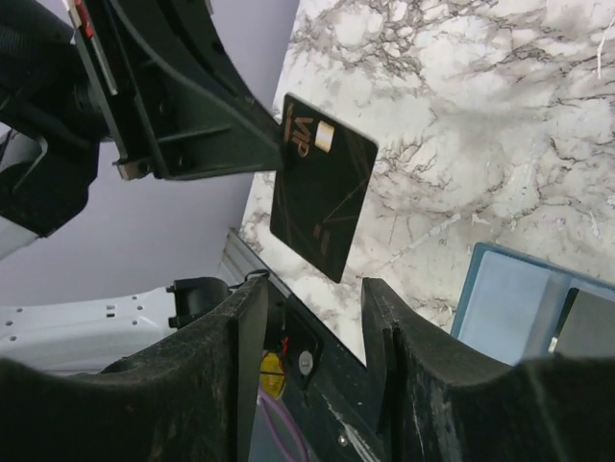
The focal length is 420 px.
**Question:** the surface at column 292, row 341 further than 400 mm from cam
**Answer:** Yes.

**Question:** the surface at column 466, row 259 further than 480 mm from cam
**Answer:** No.

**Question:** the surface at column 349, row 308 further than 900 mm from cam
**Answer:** No.

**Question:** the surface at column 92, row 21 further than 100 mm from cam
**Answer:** Yes.

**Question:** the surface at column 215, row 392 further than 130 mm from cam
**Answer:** No.

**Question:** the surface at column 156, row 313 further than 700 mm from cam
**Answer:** No.

